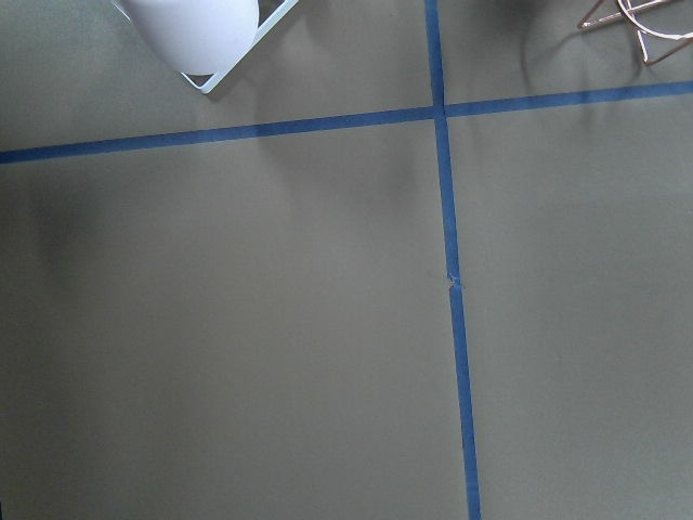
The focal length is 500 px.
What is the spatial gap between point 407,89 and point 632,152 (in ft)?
0.599

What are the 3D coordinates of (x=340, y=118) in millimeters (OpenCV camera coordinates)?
(-5, -114, 397)

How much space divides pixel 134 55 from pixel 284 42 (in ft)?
0.392

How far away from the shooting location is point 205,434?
0.411 m

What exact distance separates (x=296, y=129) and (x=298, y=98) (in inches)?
0.97

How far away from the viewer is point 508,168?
39.6 cm

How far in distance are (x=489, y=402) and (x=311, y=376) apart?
145 millimetres

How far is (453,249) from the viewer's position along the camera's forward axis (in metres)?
0.399

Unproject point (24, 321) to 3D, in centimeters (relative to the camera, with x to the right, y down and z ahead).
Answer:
(-26.4, 4.8, 41.1)

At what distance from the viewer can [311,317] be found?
40.5cm

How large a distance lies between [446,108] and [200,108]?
0.194 m

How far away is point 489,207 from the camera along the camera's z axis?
1.303 ft

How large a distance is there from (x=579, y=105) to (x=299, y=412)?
329 millimetres

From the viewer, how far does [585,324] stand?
1.310ft

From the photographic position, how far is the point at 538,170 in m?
0.395

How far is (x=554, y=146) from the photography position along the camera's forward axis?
39.4cm

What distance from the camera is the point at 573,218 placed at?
0.396 meters

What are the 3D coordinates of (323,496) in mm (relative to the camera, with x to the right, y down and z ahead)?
(-19, 191, 411)
